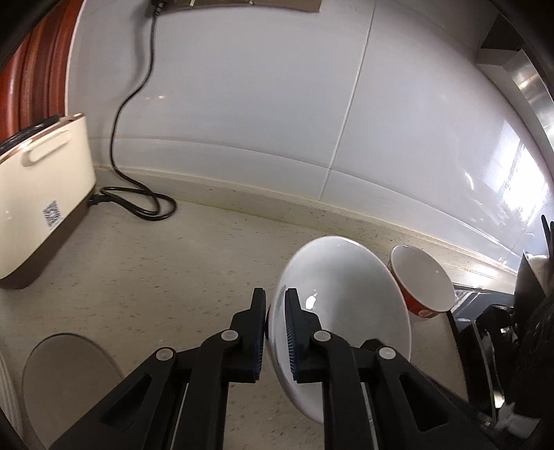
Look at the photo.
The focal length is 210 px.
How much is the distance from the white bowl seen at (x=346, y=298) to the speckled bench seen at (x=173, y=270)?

approximately 0.178 m

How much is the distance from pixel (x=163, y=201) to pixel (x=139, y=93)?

approximately 0.184 m

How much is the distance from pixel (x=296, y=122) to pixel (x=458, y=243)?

approximately 0.394 m

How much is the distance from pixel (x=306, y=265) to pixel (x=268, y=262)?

approximately 0.127 m

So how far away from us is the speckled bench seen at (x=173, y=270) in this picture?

approximately 0.215 m

